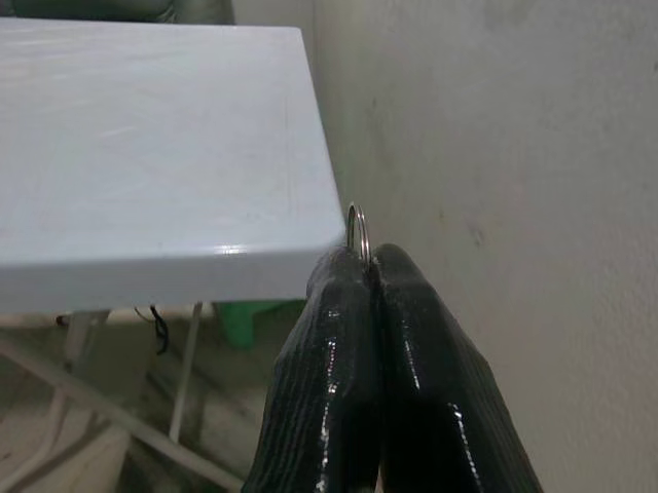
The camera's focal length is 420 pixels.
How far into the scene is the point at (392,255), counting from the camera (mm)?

About 88mm.

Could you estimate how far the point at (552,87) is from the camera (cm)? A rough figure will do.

Its depth is about 28cm.

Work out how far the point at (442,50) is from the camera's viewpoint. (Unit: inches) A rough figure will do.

Approximately 18in.

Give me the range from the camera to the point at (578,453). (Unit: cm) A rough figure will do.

I'd say 29cm.

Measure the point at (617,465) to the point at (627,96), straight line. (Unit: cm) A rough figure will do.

Estimated: 22cm.

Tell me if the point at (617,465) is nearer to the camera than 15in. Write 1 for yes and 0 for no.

1

